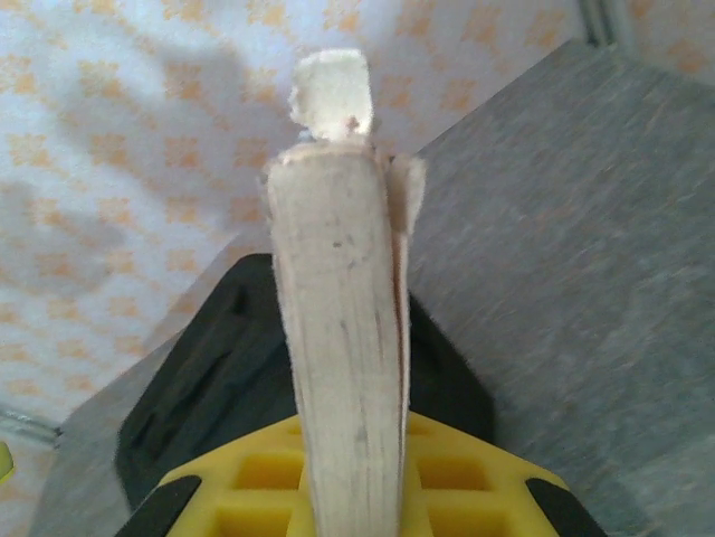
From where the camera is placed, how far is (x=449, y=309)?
46.0cm

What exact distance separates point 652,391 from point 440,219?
0.988 ft

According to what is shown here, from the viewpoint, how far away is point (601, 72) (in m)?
0.536

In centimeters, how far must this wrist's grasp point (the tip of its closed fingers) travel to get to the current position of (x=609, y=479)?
28.6

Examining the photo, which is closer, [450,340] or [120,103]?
[450,340]

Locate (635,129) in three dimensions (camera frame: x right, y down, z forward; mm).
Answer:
(287, -142, 454)

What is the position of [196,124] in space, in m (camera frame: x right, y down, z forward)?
(-0.225, -0.190, 0.588)

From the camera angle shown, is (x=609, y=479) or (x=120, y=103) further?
(x=120, y=103)

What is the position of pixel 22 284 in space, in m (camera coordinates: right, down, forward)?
(-0.535, 0.031, 0.682)

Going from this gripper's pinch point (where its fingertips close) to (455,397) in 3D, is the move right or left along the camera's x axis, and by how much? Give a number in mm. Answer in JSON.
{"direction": "right", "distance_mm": 70}

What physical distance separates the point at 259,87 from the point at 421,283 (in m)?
0.334

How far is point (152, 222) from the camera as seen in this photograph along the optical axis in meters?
0.662

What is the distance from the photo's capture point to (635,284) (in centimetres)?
36.1

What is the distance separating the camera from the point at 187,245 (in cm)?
69.8

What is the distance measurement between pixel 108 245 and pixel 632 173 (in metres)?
0.705

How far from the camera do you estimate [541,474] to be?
65 millimetres

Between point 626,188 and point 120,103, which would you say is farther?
point 120,103

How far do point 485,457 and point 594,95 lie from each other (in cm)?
56.8

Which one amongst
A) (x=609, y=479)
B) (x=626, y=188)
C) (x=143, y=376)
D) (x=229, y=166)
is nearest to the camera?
(x=609, y=479)

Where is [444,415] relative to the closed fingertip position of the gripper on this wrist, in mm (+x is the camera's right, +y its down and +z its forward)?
(60, 76, 229)

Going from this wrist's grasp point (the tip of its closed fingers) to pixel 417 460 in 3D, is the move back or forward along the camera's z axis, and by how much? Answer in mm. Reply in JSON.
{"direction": "back", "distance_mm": 23}

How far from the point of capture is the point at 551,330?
1.250ft

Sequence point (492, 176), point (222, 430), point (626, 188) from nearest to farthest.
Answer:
point (222, 430), point (626, 188), point (492, 176)

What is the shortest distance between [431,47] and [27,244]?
2.134 feet

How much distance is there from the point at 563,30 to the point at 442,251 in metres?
0.375

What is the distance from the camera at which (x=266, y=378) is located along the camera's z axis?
39.1cm

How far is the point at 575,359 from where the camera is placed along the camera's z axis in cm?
35.4
